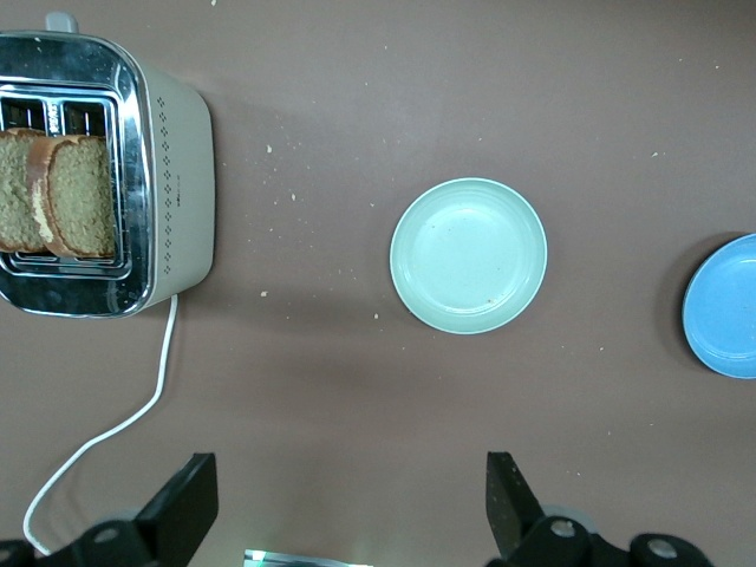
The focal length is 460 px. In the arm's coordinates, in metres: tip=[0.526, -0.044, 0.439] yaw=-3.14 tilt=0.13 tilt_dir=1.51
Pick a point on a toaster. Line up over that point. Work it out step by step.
Toaster: pixel (69, 82)
Where the gripper would land: (376, 261)
Gap right in the image: about -0.252 m
Gap up in the image: about 0.187 m
Image right, in the arm's axes = (cos(yaw), sin(yaw)) = (cos(-3.14), sin(-3.14)) = (-1.000, -0.002)
Image up, in the arm's axes = (-sin(yaw), cos(yaw)) = (0.002, -1.000)
Move = gap right * image right + gap up * image up = -0.252 * (-1.000, -0.002) + 0.187 * (0.002, -1.000) = (0.252, -0.186) m
New position = tip + move = (0.526, -0.044) + (0.252, -0.186) = (0.778, -0.230) m
Distance to move = sqrt(0.252^2 + (-0.186)^2) = 0.313 m
Lined up before the move (within 0.02 m)? 0.313 >= 0.02, so no
